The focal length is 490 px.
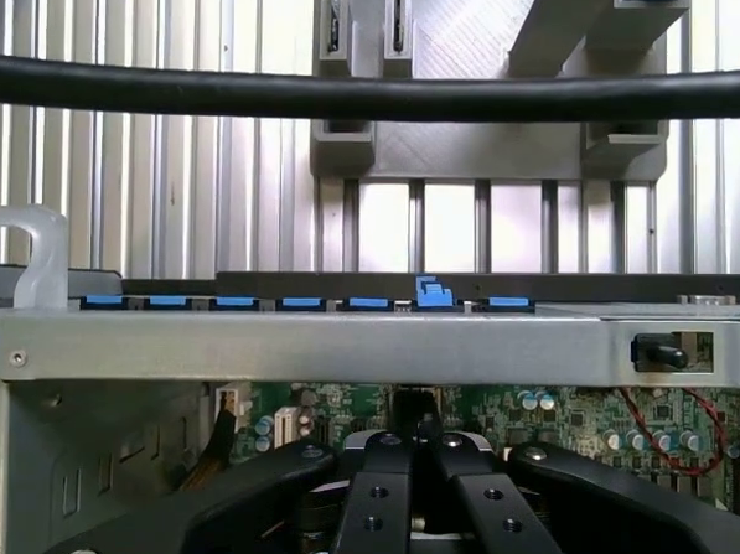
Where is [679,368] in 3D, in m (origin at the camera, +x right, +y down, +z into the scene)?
(0.070, 0.021, 0.109)

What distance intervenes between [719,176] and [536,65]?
0.128 metres

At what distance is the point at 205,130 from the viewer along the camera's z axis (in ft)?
0.995

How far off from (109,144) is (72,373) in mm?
228

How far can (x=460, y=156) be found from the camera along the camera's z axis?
290 millimetres

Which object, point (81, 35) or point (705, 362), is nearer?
point (705, 362)

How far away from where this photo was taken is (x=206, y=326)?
4.85 inches

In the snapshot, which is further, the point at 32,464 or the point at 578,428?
the point at 578,428

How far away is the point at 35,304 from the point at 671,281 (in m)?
0.293

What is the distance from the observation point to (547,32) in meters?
0.243

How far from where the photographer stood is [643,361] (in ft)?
0.385

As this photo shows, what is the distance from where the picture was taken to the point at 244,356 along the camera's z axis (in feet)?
0.402

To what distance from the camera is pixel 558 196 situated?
0.952ft

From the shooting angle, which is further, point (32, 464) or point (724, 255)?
point (724, 255)

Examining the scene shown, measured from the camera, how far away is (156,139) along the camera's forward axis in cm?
30.5

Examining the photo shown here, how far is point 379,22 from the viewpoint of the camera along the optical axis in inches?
11.31

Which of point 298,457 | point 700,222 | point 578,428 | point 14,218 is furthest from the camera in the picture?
point 700,222

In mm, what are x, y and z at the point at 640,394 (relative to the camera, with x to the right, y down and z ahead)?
(147, 64, 262)

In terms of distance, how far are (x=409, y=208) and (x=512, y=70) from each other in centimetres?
10.1

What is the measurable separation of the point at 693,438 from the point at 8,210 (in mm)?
323

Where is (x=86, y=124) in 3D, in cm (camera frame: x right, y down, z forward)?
(-18.0, -9.6, 30.7)

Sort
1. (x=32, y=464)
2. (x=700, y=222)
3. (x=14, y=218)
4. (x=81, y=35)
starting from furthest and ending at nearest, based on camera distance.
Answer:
(x=81, y=35) > (x=700, y=222) > (x=14, y=218) > (x=32, y=464)

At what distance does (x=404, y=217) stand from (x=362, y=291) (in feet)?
0.174
